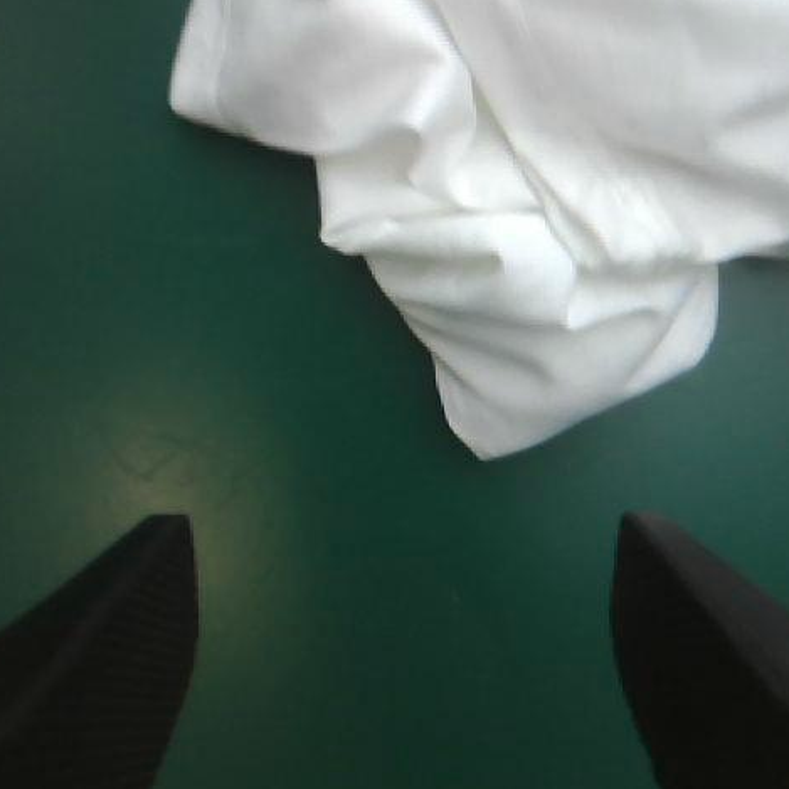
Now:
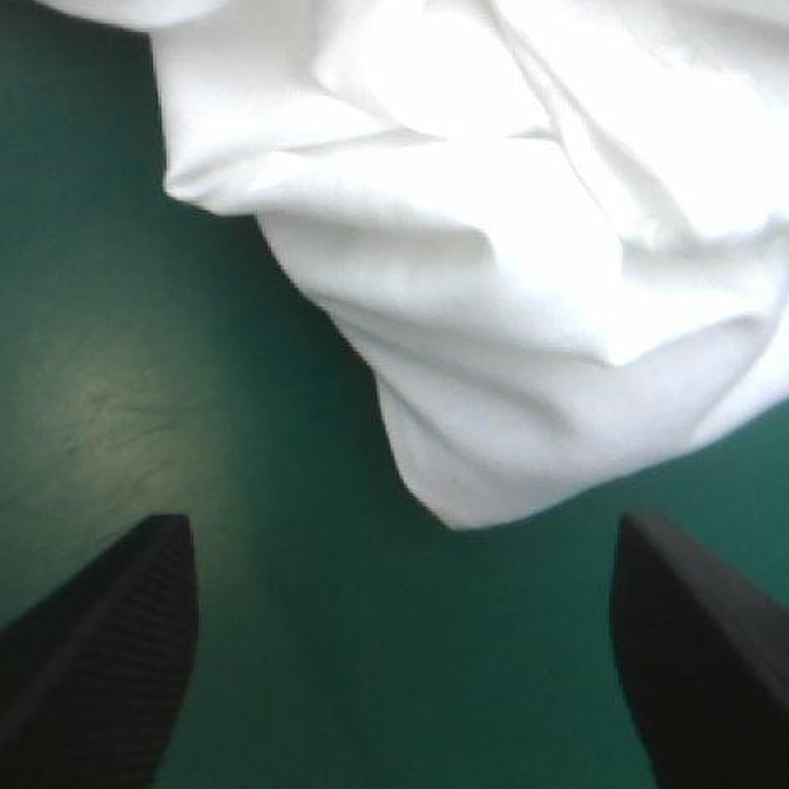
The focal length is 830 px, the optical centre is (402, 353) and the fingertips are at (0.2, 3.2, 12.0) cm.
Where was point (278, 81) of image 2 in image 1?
[388, 183]
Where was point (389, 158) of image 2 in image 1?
[448, 221]
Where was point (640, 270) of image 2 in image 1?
[589, 283]
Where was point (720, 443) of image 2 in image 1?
[646, 396]
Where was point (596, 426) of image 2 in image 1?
[567, 376]
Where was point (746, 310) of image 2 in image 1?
[648, 304]
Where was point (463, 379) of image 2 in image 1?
[487, 351]
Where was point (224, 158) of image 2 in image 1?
[354, 222]
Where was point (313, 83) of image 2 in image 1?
[408, 183]
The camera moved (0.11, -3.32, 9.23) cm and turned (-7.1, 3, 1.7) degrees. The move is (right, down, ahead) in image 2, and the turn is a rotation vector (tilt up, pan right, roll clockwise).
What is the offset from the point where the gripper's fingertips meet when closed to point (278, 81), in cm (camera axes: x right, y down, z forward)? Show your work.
In image 1: (388, 183)
Lens distortion: small
Corrected for the turn = (388, 183) rotated by (7.1, -3, -1.7) degrees = (336, 73)
Parallax in x = 336 - 278 = 58 px
Pixels from centre = 336 - 402 = -66 px
Depth = (focal length · move right - pixels from centre · move ahead) / parallax = (830 · 0.11 - (-66) · 9.23) / 58 = (91.3 - (-609.18)) / 58 = 700.48 / 58 = 12.1 cm
Right of the camera = (x - centre x) · depth / focal length = (278 - 402) · 12.1 / 830 = -1.8 cm
Down from the camera = (y - centre y) · depth / focal length = (81 - 353) · 12.1 / 830 = -4.0 cm
From the fingertips = (right, down, depth) - fingertips = (-1.8, -4.0, 12.1) - (0.2, 3.2, 12.0) = (-2.0, -7.2, 0.1) cm
Would closing now pinch that exact spot? no
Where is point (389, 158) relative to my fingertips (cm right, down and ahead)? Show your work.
In image 1: (448, 221)
Lens distortion: small
Corrected for the turn = (448, 221) rotated by (7.1, -3, -1.7) degrees = (400, 112)
Parallax in y = 112 - 158 = -46 px
Pixels from centre = 112 - 353 = -241 px
Depth = (focal length · move down - pixels from centre · move ahead) / parallax = (830 · (-3.32) - (-241) · 9.23) / (-46) = (-2755.6 - (-2224.43)) / (-46) = -531.17 / (-46) = 11.5 cm
Right of the camera = (x - centre x) · depth / focal length = (389 - 402) · 11.5 / 830 = -0.2 cm
Down from the camera = (y - centre y) · depth / focal length = (158 - 353) · 11.5 / 830 = -2.7 cm
From the fingertips = (right, down, depth) - fingertips = (-0.2, -2.7, 11.5) - (0.2, 3.2, 12.0) = (-0.4, -5.9, -0.5) cm
Would closing now pinch that exact spot? no
